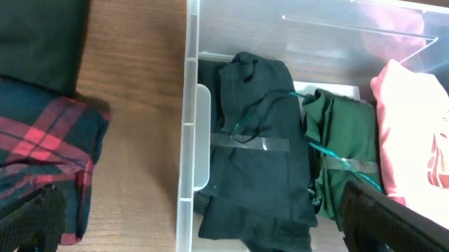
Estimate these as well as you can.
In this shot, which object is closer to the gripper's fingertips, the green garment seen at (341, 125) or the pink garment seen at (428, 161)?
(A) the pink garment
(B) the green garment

(B) the green garment

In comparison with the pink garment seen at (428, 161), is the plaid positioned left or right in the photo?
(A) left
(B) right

(A) left

